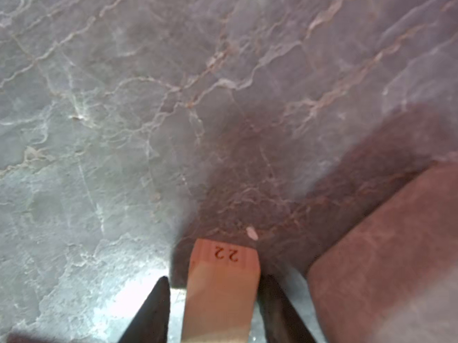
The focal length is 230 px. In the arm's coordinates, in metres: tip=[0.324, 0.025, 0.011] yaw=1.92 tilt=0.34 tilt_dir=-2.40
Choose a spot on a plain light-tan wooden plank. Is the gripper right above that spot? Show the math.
Plain light-tan wooden plank: pixel (224, 266)
Spot straight below the gripper: (214, 293)
Gap right in the image ≈ 0.005 m
Gap up in the image ≈ 0.019 m
Image right, in the arm's axes = (cos(yaw), sin(yaw)) = (cos(1.92), sin(1.92)) = (-0.342, 0.940)
Image up, in the arm's axes = (-sin(yaw), cos(yaw)) = (-0.940, -0.342)
Move = gap right * image right + gap up * image up = 0.005 * (-0.342, 0.940) + 0.019 * (-0.940, -0.342) = (-0.020, -0.002) m
New position = tip + move = (0.324, 0.025) + (-0.020, -0.002) = (0.304, 0.023) m
Length of the move = sqrt((-0.020)^2 + (-0.002)^2) = 0.02010 m
Lined up (within 0.02 m)? 0.02010 >= 0.02, so no
